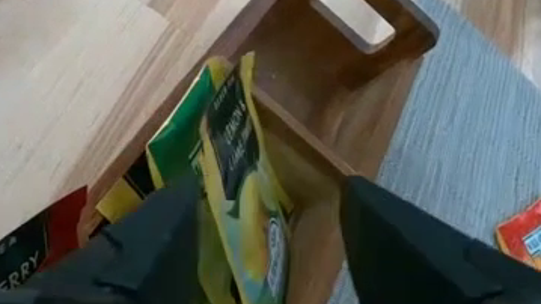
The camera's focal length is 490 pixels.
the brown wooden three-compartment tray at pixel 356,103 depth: 23 cm
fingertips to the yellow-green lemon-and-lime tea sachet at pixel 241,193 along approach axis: 3 cm
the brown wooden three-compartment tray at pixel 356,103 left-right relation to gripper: right
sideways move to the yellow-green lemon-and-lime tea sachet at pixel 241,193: left by 1 cm
